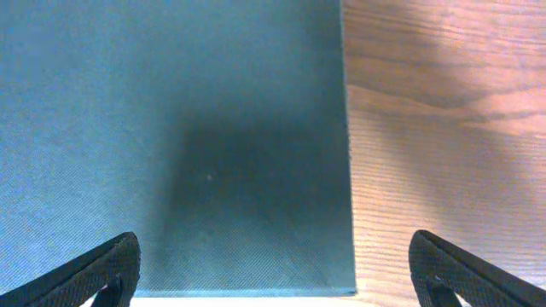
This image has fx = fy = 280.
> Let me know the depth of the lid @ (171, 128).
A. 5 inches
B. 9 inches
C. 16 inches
A
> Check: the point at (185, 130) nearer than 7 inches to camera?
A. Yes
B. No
A
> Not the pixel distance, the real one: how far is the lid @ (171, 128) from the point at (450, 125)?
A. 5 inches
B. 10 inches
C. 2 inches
B
